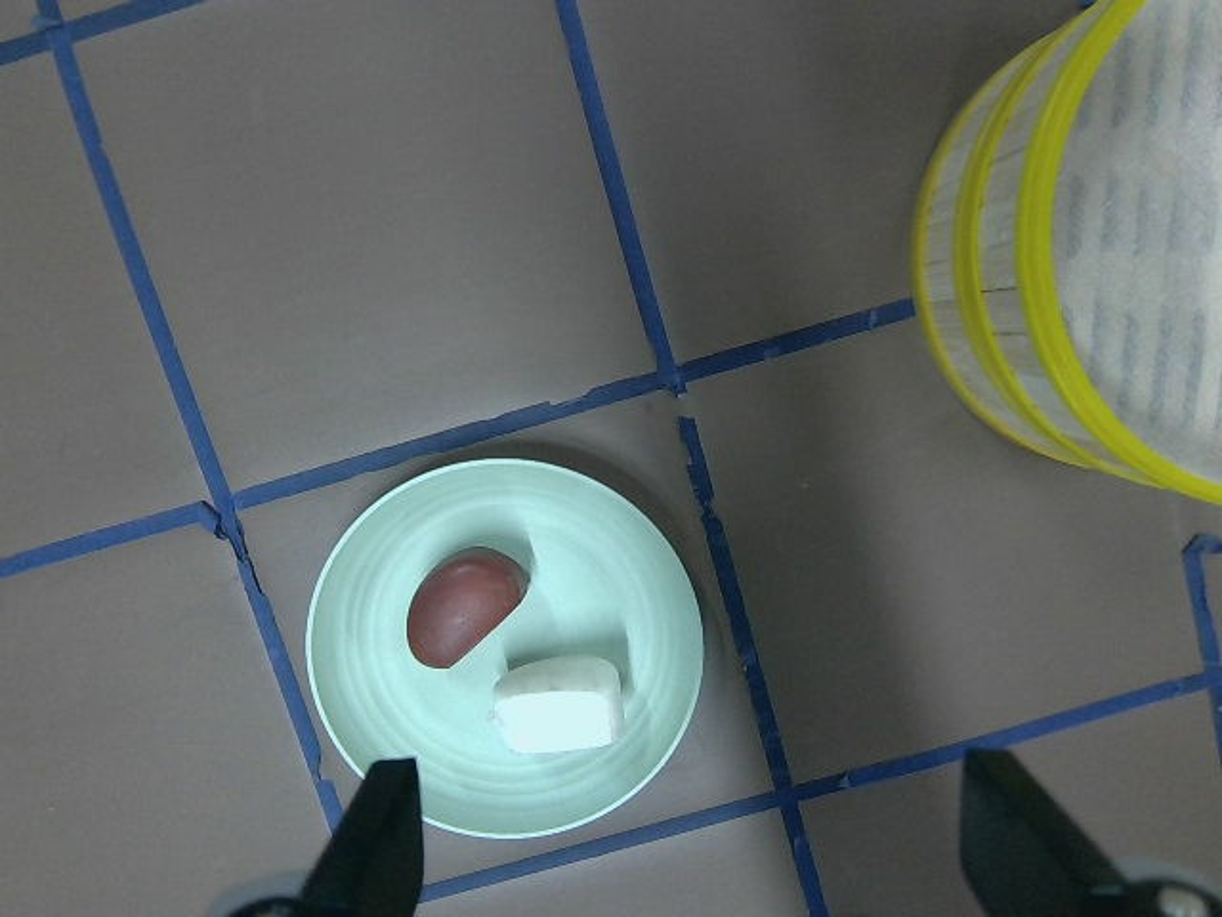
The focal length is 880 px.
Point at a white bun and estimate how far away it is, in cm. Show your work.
Position in the image: (558, 703)
Edge pixels: (493, 714), (622, 696)
Span in the image = √((622 - 493)² + (714 - 696)²) = 130 px
Actual span ≈ 6.4 cm
Distance = focal length × actual span / span in the image = 880 × 6.4 / 130 = 43.3 cm
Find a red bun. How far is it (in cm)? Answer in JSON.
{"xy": [466, 606], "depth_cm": 42.5}
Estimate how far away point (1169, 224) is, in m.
0.348
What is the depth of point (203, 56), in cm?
42.8
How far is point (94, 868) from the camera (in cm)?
49.0
